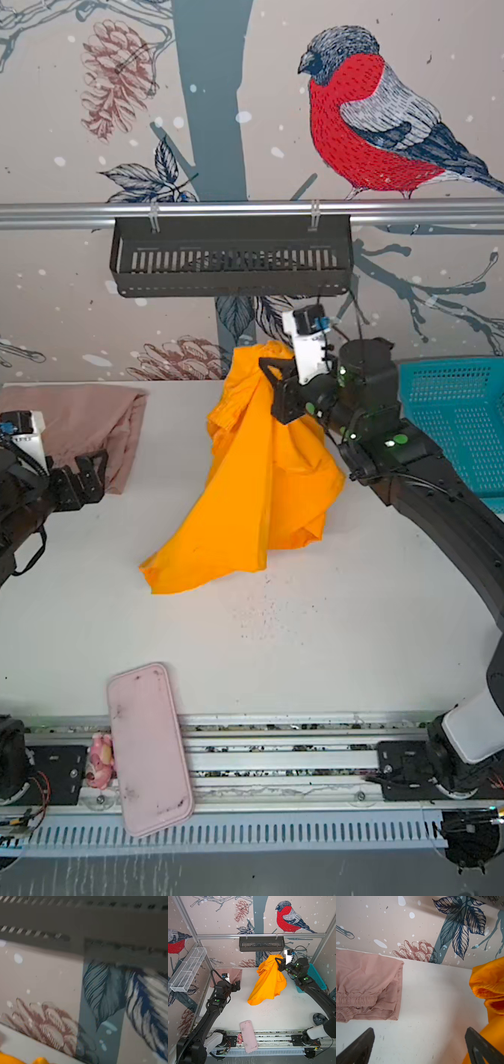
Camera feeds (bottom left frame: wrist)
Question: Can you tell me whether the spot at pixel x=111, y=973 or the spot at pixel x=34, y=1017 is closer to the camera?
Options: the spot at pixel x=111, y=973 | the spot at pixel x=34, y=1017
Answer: the spot at pixel x=111, y=973

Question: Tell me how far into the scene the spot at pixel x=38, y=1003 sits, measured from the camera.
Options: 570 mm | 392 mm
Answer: 570 mm

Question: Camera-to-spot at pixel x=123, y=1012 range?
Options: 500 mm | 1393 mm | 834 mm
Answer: 500 mm

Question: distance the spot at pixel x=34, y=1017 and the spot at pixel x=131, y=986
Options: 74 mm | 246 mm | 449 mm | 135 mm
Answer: 246 mm

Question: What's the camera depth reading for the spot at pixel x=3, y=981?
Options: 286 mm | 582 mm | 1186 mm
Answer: 582 mm

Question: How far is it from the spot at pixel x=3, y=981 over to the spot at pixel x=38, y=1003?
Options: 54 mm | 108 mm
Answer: 108 mm

